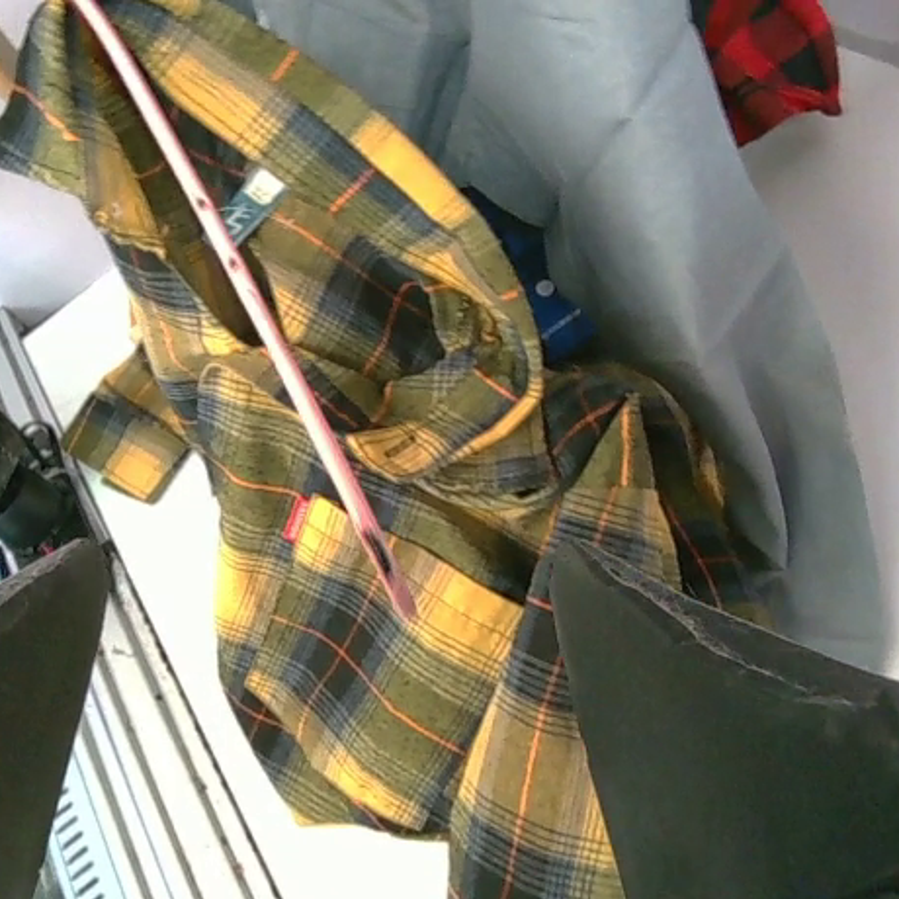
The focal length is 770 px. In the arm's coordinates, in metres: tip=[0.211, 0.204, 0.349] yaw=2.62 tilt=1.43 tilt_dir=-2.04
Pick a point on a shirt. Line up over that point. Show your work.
Shirt: pixel (423, 727)
Going straight down, the gripper lands at: (520, 745)
Error right in the picture ≈ -0.052 m
Error up in the picture ≈ 0.018 m
Picture right, in the arm's axes = (cos(yaw), sin(yaw)) = (cos(2.62), sin(2.62)) = (-0.867, 0.498)
Picture up, in the arm's axes = (-sin(yaw), cos(yaw)) = (-0.498, -0.867)
Move = error right · picture right + error up · picture up = -0.052 · (-0.867, 0.498) + 0.018 · (-0.498, -0.867) = (0.036, -0.042) m
Target = tip + move = (0.211, 0.204) + (0.036, -0.042) = (0.247, 0.162) m
Distance to move = √(0.036² + (-0.042)²) = 0.055 m
Lined up before moving (within 0.02 m)? 0.055 ≥ 0.02, so no
